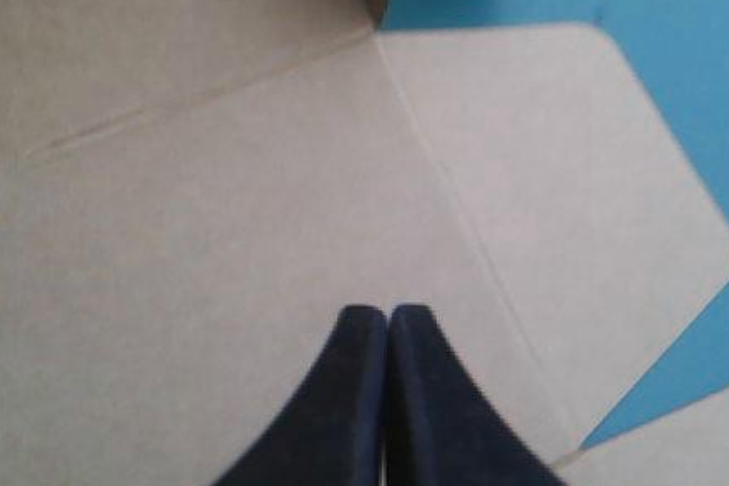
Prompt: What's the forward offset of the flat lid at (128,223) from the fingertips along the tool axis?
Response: About 18.8 centimetres along the axis.

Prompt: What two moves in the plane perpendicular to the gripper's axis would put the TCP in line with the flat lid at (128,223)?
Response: Shift 9.9 centimetres left and 6.8 centimetres down.

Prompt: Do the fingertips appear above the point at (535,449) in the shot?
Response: Yes.

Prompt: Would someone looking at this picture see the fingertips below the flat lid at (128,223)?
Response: Yes.

